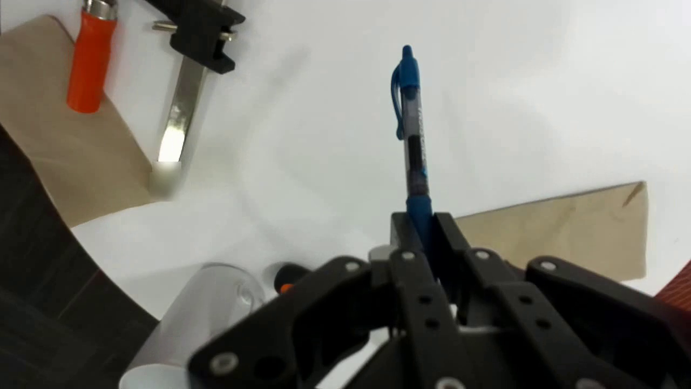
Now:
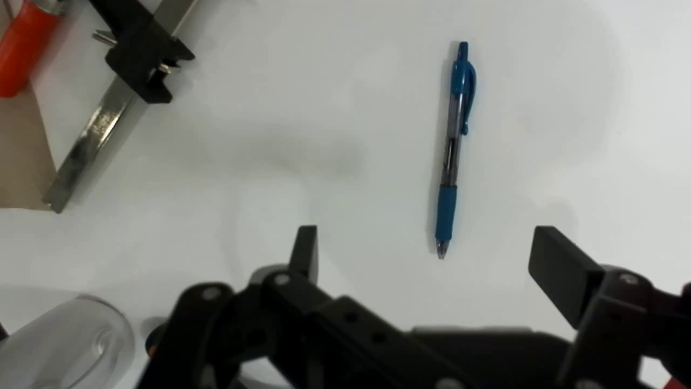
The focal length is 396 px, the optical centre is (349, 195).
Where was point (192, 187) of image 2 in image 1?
[274, 140]
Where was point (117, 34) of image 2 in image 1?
[175, 18]
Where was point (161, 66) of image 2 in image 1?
[221, 35]
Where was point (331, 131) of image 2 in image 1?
[387, 46]
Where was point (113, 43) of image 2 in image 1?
[173, 28]
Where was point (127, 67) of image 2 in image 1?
[193, 44]
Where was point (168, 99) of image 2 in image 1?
[233, 66]
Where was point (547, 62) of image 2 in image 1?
out of view
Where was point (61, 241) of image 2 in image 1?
[175, 224]
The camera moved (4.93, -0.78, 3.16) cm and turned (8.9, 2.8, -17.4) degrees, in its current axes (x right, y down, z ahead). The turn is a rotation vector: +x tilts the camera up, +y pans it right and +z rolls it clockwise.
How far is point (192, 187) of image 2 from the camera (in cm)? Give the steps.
Match in image 1: (274, 140)
Lens distortion: small
With the camera's turn undone = (274, 140) rotated by (-8.9, -2.8, 17.4) degrees = (266, 178)
Parallax in x = 266 - 192 = 74 px
Pixels from centre = 266 - 349 = -83 px
Depth = (focal length · move right - pixels from centre · move ahead) / parallax = (396 · 4.93 - (-83) · 3.16) / 74 = (1952.28 - (-262.28)) / 74 = 2214.56 / 74 = 29.9 cm
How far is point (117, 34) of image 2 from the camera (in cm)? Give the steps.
Match in image 1: (175, 18)
Lens distortion: small
With the camera's turn undone = (175, 18) rotated by (-8.9, -2.8, 17.4) degrees = (213, 40)
Parallax in x = 213 - 117 = 96 px
Pixels from centre = 213 - 349 = -136 px
Depth = (focal length · move right - pixels from centre · move ahead) / parallax = (396 · 4.93 - (-136) · 3.16) / 96 = (1952.28 - (-429.76)) / 96 = 2382.04 / 96 = 24.8 cm
